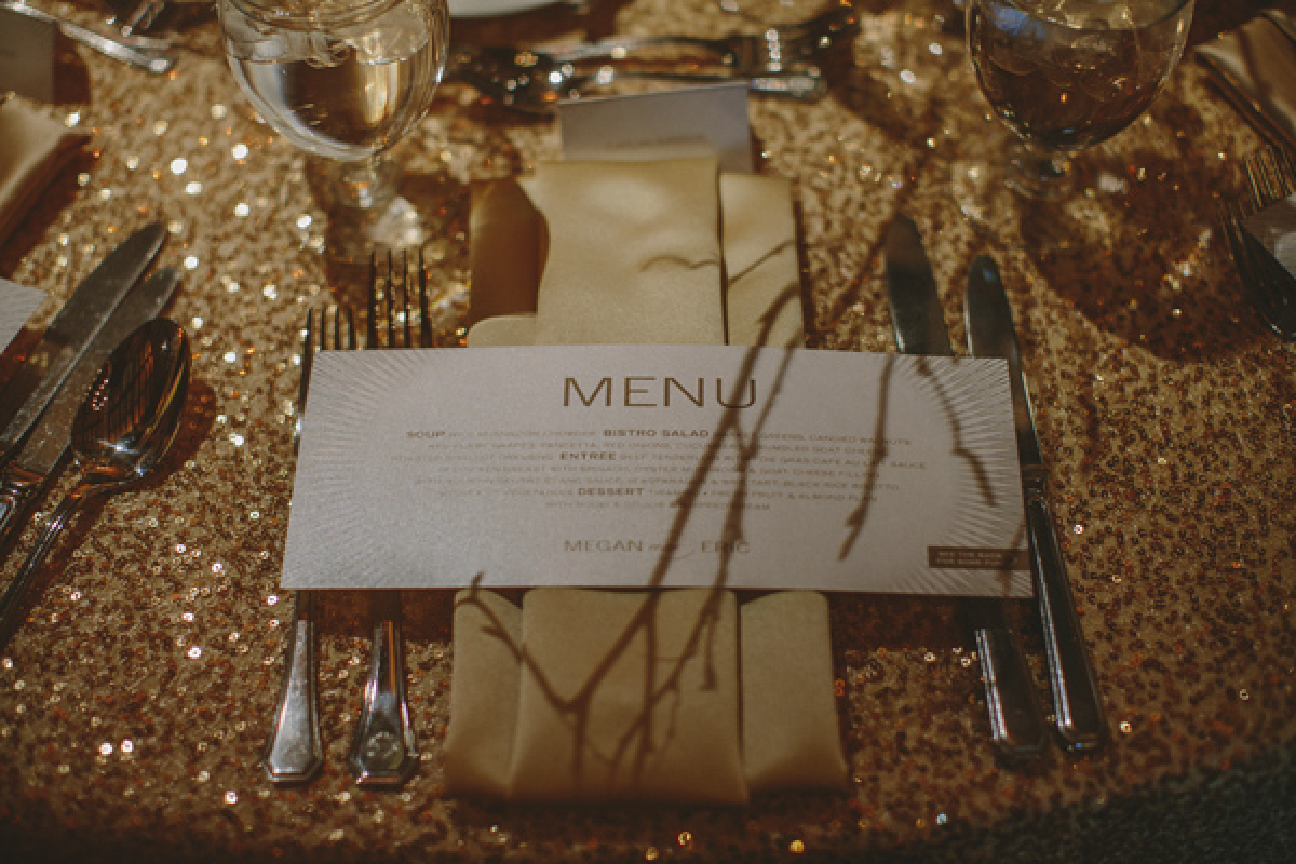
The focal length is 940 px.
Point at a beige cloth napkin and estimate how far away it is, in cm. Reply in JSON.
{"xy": [666, 644], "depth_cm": 29.2}
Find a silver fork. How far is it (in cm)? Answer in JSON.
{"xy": [387, 651], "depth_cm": 30.4}
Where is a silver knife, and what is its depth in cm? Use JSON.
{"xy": [981, 614], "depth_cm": 30.4}
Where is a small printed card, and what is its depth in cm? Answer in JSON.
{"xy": [659, 469], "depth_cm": 31.2}
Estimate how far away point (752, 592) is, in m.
0.305
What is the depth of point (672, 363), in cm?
32.8
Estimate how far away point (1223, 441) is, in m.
0.348
